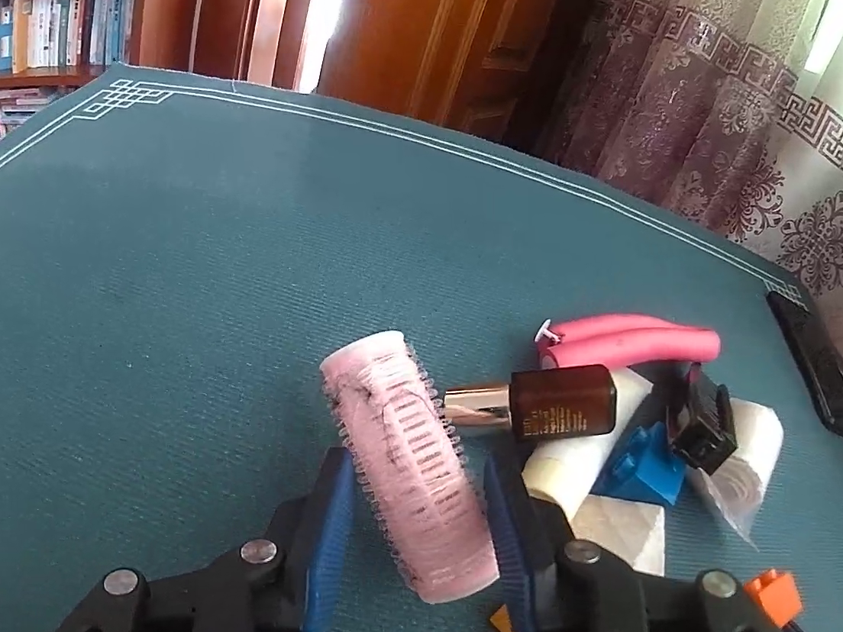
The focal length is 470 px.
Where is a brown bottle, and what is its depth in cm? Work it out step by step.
Position in the image: (570, 401)
Opposite edges: (527, 371), (533, 439)
Span in pixels = sqrt((533 - 527)^2 + (439 - 371)^2) = 68 px
True span: about 2.3 cm
Distance = focal length * true span / span in pixels = 470 * 2.3 / 68 = 15.9 cm
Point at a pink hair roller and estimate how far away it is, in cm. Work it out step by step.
Position in the image: (404, 446)
Opposite edges: (363, 488), (460, 448)
Span in pixels = sqrt((460 - 363)^2 + (488 - 448)^2) = 105 px
True span: about 2.7 cm
Distance = focal length * true span / span in pixels = 470 * 2.7 / 105 = 12.1 cm
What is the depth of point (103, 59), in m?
0.736
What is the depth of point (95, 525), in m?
0.110
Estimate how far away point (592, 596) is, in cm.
6.5
